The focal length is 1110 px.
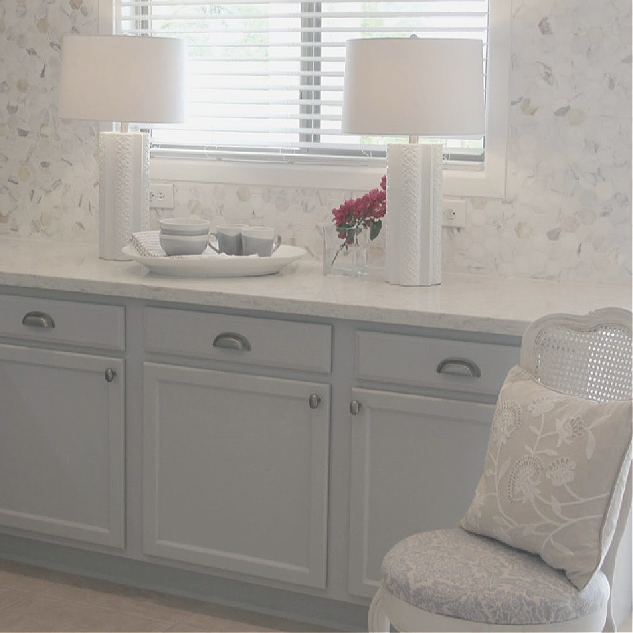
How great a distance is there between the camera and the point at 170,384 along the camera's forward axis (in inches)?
111

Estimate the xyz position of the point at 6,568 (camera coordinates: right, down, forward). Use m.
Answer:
(-0.88, 0.72, 3.16)

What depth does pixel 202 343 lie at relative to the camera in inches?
108

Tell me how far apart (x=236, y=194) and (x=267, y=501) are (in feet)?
3.44

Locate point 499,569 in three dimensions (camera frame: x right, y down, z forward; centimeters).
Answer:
(33, 46, 200)

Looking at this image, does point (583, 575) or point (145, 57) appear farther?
point (145, 57)

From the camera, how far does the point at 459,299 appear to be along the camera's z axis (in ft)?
8.78

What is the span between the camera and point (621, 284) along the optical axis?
2939 mm

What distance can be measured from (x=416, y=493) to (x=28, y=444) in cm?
111

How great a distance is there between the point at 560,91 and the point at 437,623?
1547mm

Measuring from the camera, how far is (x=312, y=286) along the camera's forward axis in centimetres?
279

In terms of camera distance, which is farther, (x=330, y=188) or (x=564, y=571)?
(x=330, y=188)

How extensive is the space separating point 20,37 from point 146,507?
1.68m

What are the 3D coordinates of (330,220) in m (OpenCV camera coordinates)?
(0.04, -0.28, 3.26)

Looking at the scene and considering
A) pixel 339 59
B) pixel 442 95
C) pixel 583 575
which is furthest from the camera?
pixel 339 59

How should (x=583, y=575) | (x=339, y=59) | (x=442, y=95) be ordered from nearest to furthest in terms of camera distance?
(x=583, y=575) < (x=442, y=95) < (x=339, y=59)

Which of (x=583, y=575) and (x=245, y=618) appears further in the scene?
(x=245, y=618)

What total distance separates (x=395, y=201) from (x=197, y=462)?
0.83 metres

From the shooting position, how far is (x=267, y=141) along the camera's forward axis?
337 centimetres

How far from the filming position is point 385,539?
265cm

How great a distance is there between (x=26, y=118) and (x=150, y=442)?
1.37 meters

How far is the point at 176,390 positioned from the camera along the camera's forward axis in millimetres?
2816

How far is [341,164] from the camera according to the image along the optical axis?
3.25 metres
